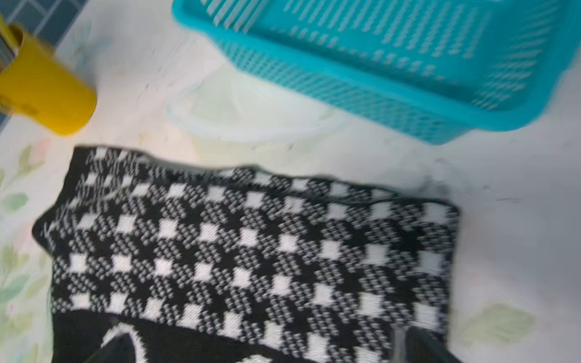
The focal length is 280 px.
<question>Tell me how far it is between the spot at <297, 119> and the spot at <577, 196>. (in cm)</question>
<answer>Just about 26.7 cm.</answer>
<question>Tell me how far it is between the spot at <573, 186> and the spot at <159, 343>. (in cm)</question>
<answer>Just about 41.6 cm.</answer>
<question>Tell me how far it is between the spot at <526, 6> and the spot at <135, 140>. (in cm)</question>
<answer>Just about 47.4 cm.</answer>
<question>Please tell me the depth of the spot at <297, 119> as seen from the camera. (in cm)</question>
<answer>34.5 cm, roughly.</answer>
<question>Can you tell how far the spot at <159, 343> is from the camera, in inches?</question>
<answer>The depth is 10.8 in.</answer>
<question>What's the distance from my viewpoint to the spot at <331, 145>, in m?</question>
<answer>The spot at <331, 145> sits about 0.327 m away.</answer>
